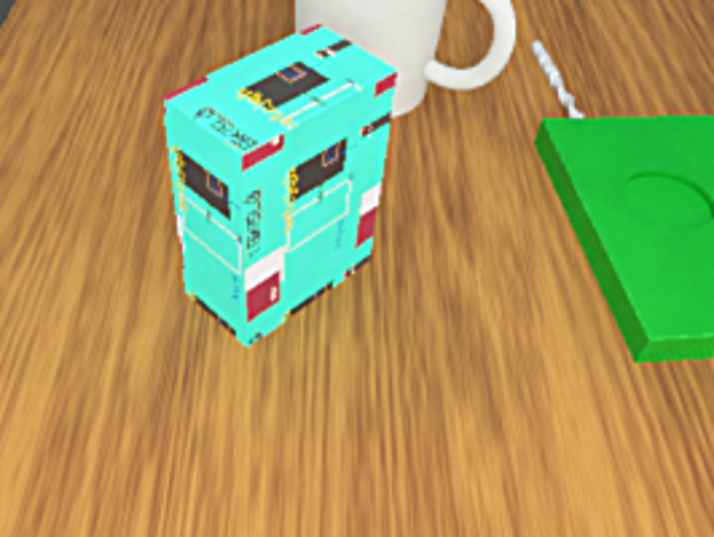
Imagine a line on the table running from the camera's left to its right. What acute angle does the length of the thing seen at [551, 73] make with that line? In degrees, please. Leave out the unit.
80
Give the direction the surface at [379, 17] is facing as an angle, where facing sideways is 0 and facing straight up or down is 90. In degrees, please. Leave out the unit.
1
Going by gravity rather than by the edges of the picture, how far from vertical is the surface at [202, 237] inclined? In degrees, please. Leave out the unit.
0
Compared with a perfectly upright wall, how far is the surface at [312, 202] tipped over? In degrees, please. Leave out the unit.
0
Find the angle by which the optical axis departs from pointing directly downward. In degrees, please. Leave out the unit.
44
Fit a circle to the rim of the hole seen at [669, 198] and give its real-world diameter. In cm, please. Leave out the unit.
4
